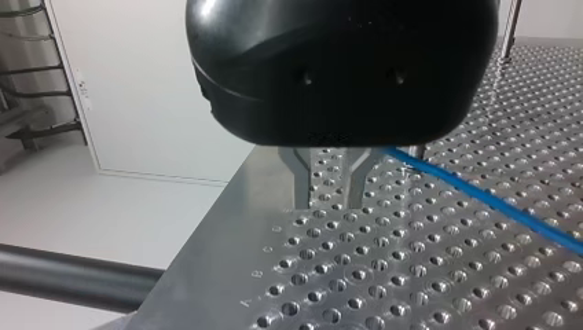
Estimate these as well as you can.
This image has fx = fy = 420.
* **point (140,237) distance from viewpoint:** 131.9 centimeters
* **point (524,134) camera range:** 36.8 centimeters
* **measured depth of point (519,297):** 20.6 centimeters
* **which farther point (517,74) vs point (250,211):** Point (517,74)
